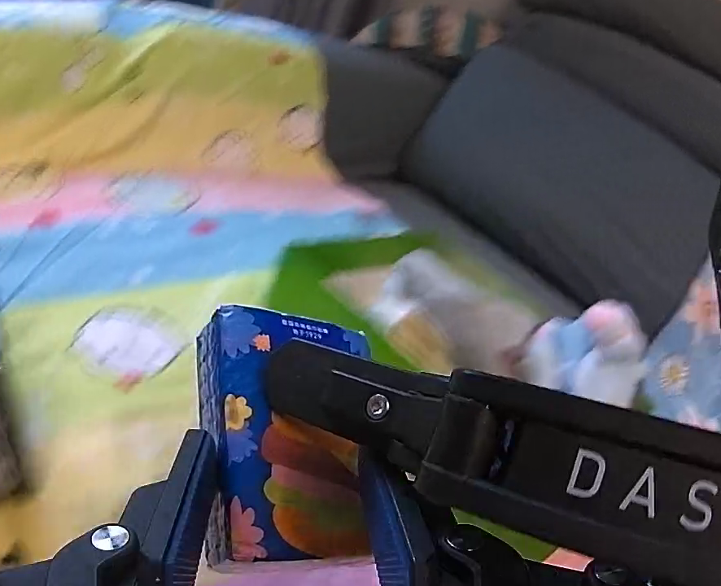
**Question:** Which of point (594,27) and point (327,32) is the camera farther from?
**Answer:** point (327,32)

**Question:** Between point (394,397) and point (430,244), how much farther out is the latter (millimeters)? Spell it out.
**Answer:** three hundred eighty-seven millimetres

**Question:** Could you figure out which of point (383,437) and point (651,334) is farther away?
**Answer:** point (651,334)

**Question:** Estimate the real-world distance between point (602,200) and point (383,437). Measure in millimeters. Spell it out.
**Answer:** seven hundred fifty-seven millimetres

**Question:** How far is point (602,200) from where the picture was taken (millimeters)? Spell it out.
**Answer:** seven hundred twenty-two millimetres

